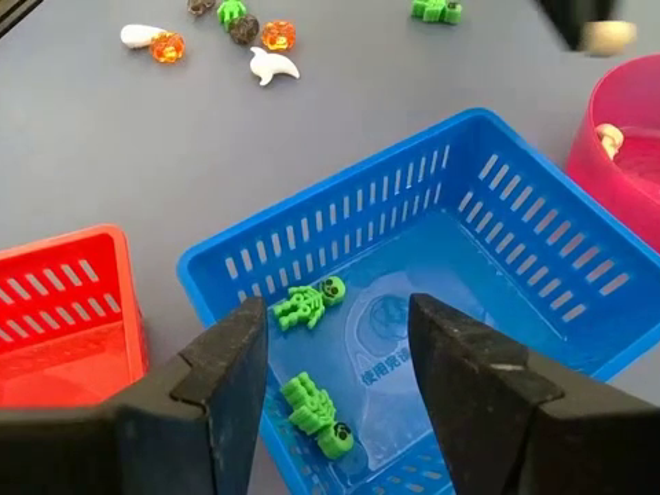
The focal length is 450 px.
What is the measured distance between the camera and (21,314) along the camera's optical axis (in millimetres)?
180

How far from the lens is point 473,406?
0.077 meters

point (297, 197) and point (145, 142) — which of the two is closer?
point (297, 197)

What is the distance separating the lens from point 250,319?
88 millimetres

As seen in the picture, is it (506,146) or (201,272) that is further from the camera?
(506,146)

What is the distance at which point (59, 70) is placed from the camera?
0.963ft

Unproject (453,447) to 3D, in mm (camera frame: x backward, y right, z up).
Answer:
(-85, 23, -37)

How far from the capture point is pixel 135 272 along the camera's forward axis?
22.0cm

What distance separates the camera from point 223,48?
1.016ft

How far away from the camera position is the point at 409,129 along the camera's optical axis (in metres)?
0.277

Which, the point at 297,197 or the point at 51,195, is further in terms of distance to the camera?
the point at 51,195

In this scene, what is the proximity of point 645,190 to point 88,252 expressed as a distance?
282 millimetres

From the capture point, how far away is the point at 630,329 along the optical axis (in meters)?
0.170

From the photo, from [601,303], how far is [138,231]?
0.220 meters

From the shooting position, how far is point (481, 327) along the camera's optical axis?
8.7 centimetres

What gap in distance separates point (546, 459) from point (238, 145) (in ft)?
0.784

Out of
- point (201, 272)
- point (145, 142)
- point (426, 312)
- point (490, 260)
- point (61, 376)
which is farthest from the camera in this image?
point (145, 142)

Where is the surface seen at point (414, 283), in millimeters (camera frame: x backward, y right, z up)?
(-222, 41, -18)

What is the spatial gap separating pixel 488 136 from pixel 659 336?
101mm

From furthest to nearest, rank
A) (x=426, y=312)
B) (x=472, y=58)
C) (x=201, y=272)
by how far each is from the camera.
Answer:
(x=472, y=58)
(x=201, y=272)
(x=426, y=312)

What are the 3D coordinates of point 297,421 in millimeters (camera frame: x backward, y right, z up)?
(-174, -13, -68)

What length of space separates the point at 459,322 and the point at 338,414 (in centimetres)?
11.6

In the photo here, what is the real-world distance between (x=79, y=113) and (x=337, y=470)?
259 millimetres
